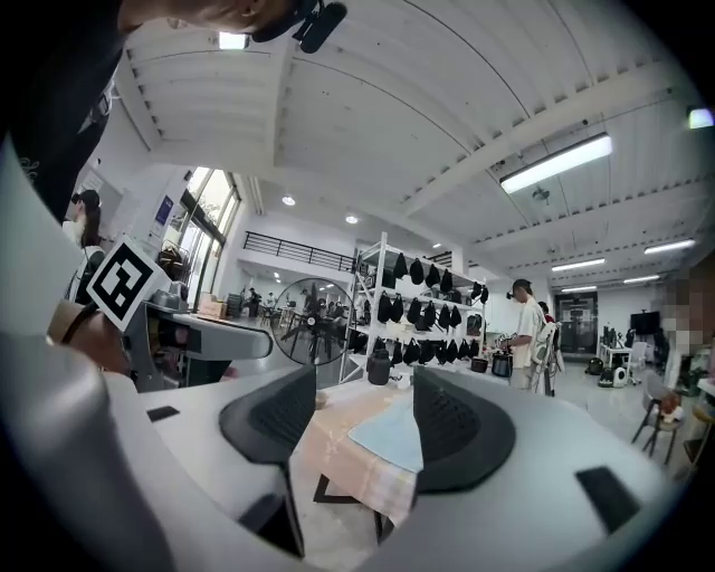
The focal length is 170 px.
Compute the depth difference, the spot at pixel (307, 255) minus the spot at pixel (454, 198). Measure in metres. -> 4.80 metres
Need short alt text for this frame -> Fisheye gripper view of a cloth-covered table in a busy white workshop with a rack of hanging black items.
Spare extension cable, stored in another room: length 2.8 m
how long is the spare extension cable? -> The spare extension cable is 2.8 m long.
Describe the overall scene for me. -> It's a wide fisheye view of a bright, high-ceilinged indoor workspace, with a small table covered in fabric close to the camera. Behind it are a large fan and a white rack hung with rows of dark items. A few people are around the room, including one in a light top standing to the right of the rack.
How far back from the lens is the spot at pixel (388, 364) (metres)? -> 1.01 metres
Find which of the spot at pixel (375, 135) and the spot at pixel (363, 175) lies farther from the camera. -> The spot at pixel (363, 175)
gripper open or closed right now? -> It's open, with a clear gap between the two black fingers.
Checking: how far is the towel @ (391, 435) from my camera right now (metres)? -> 0.48 metres
